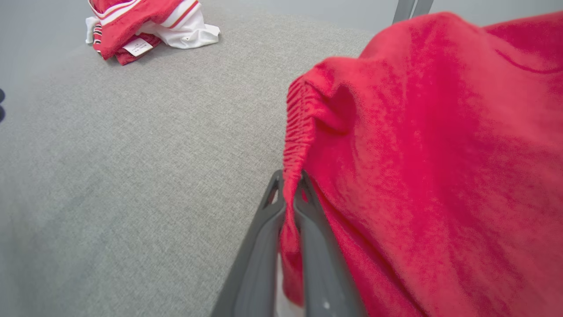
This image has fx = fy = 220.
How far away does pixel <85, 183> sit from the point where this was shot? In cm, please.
19.3
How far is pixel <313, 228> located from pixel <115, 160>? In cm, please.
21.3
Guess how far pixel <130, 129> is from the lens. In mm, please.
219
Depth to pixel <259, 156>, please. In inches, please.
7.2
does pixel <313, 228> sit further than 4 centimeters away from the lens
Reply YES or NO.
YES
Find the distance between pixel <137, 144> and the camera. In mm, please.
207
